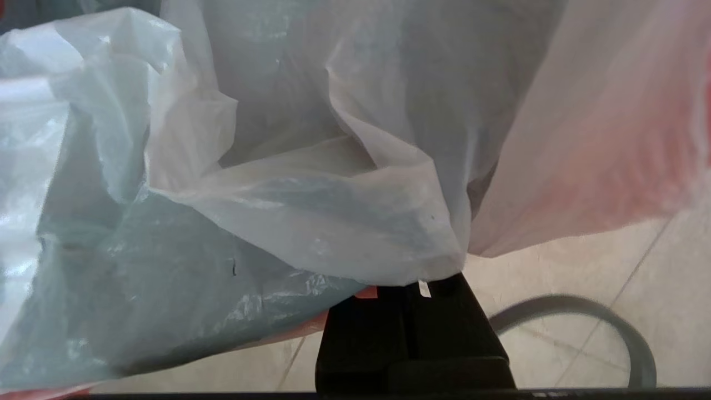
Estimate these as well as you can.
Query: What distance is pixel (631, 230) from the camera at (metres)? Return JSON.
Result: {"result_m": 0.372}
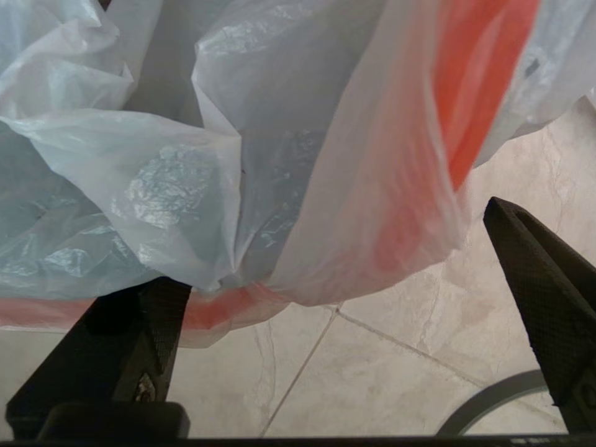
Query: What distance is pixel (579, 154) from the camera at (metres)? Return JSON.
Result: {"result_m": 0.339}
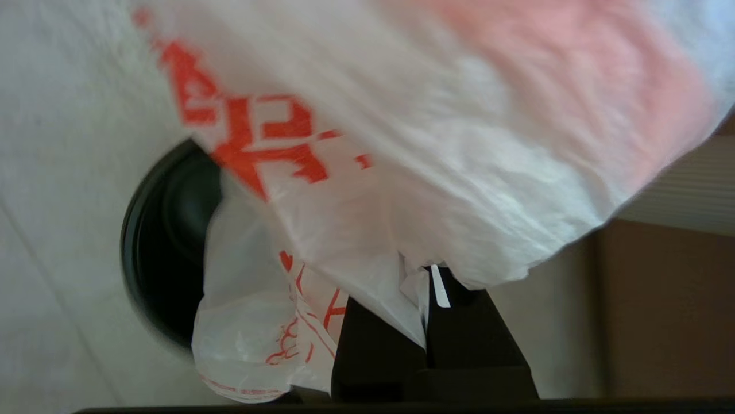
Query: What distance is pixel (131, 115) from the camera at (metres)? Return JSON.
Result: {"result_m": 0.532}
